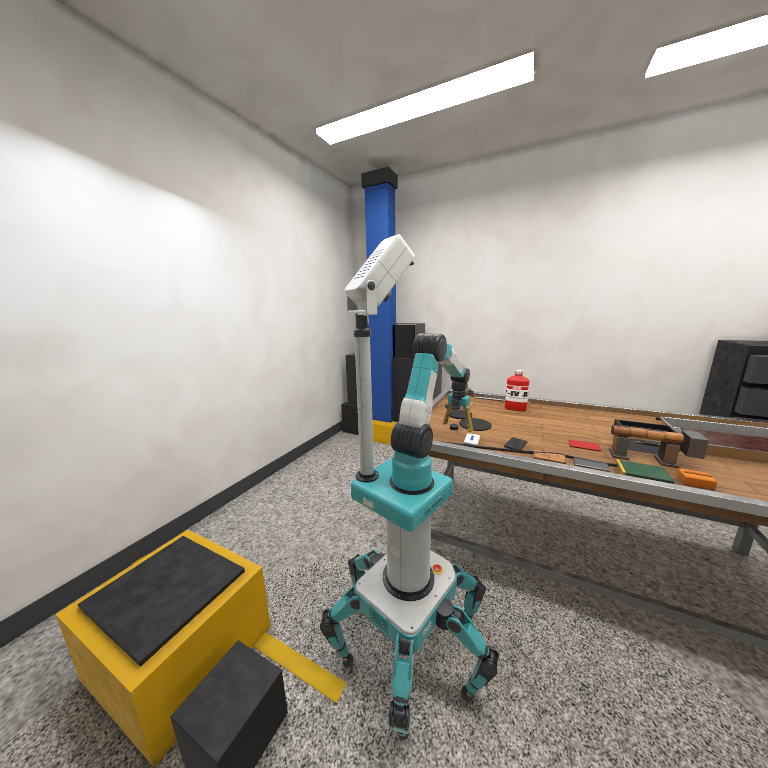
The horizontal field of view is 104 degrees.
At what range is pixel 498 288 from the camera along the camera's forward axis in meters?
2.963

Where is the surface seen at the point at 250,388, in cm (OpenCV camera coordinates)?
(-109.8, 3.7, 243.7)

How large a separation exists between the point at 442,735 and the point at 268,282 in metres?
2.812

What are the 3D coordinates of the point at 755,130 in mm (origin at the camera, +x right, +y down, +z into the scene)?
(2552, -1741, 2035)

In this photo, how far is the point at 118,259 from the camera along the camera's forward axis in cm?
159.8

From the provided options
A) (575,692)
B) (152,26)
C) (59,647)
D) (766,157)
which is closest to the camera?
(575,692)

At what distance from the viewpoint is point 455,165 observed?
2885 millimetres

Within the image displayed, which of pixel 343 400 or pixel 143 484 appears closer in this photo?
pixel 143 484

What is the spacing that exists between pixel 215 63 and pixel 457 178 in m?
2.086

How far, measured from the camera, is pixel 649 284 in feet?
8.057

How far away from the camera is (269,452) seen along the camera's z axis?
8.814ft

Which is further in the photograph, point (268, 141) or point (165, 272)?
point (268, 141)

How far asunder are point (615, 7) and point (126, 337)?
9.726 feet

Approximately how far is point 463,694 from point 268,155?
3493mm

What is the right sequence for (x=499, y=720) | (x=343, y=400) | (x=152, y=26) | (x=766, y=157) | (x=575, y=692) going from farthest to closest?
1. (x=343, y=400)
2. (x=766, y=157)
3. (x=152, y=26)
4. (x=575, y=692)
5. (x=499, y=720)

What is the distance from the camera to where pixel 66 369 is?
1458mm

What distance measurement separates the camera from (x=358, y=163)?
2843 millimetres

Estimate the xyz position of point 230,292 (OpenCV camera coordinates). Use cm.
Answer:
(-113.9, -67.9, 219.9)

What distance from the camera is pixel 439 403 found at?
218.3cm

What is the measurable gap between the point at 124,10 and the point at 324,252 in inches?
73.42

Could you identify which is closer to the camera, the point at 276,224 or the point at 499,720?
the point at 499,720

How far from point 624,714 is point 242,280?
3.058 metres

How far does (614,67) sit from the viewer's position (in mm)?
1749
